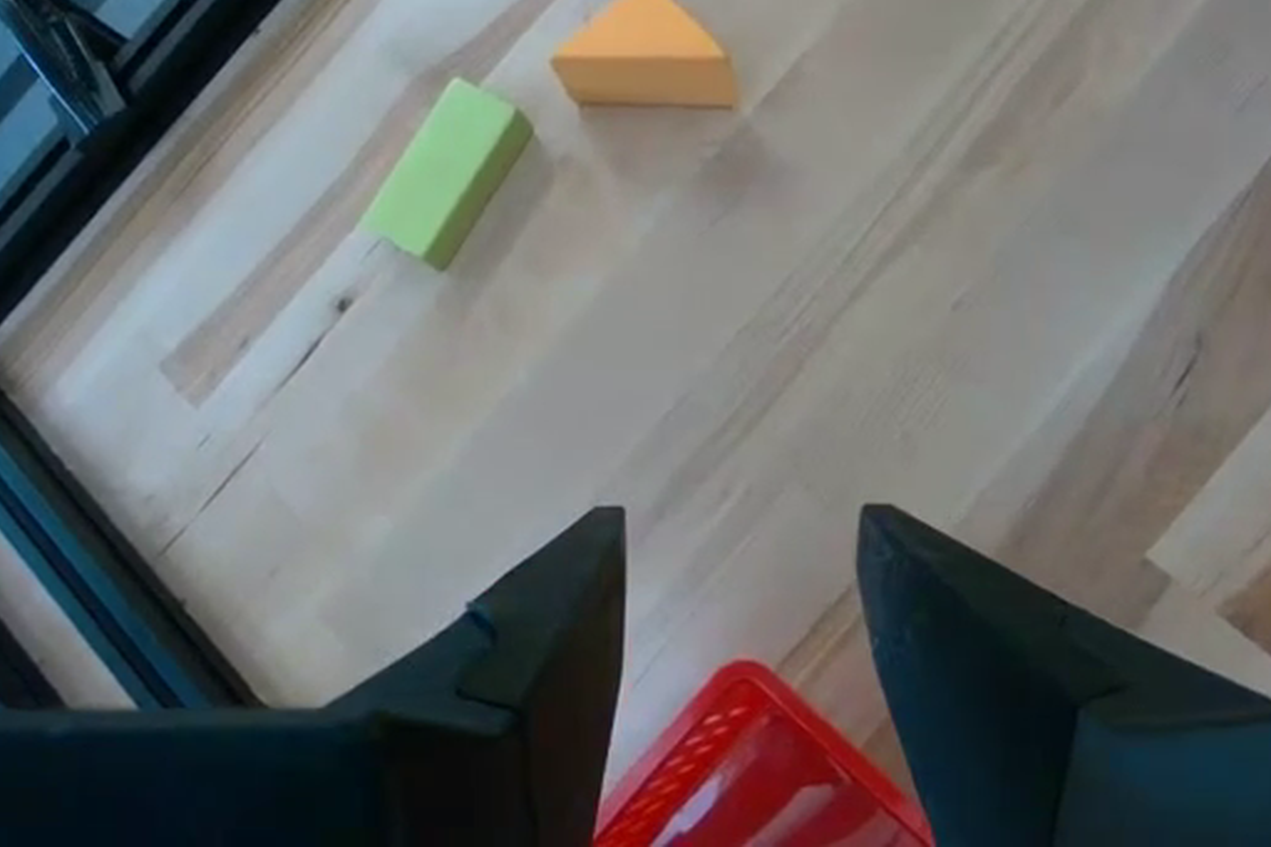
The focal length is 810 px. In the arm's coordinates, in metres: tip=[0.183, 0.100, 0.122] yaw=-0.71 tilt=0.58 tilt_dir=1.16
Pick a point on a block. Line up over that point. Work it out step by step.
Block: pixel (477, 130)
Where the gripper would land: (801, 560)
Error right in the image ≈ -0.105 m
Error up in the image ≈ 0.146 m
Image right, in the arm's axes = (cos(yaw), sin(yaw)) = (cos(-0.71), sin(-0.71)) = (0.758, -0.652)
Image up, in the arm's axes = (-sin(yaw), cos(yaw)) = (0.652, 0.758)
Move = error right * image right + error up * image up = -0.105 * (0.758, -0.652) + 0.146 * (0.652, 0.758) = (0.016, 0.179) m
Goal = tip + move = (0.183, 0.100) + (0.016, 0.179) = (0.199, 0.279) m
Length of the move = sqrt(0.016^2 + 0.179^2) = 0.180 m
Lined up before moving (within 0.02 m)? 0.180 >= 0.02, so no
